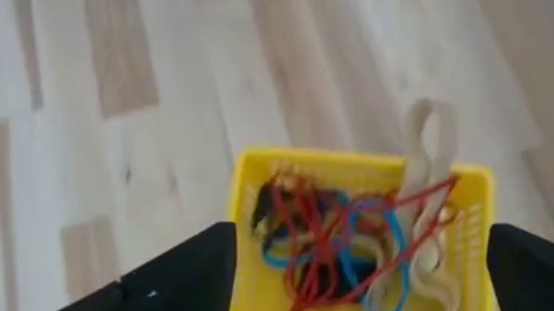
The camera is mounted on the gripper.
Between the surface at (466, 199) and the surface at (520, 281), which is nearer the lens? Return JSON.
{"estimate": "surface at (520, 281)"}

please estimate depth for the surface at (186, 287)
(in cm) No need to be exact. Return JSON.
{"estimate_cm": 8}

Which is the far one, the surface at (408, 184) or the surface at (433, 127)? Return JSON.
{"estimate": "surface at (433, 127)"}

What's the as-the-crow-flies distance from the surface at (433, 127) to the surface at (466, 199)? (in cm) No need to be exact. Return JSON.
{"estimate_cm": 5}

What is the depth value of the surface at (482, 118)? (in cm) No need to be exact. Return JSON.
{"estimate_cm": 34}

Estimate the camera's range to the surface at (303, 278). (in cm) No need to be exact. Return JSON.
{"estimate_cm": 31}

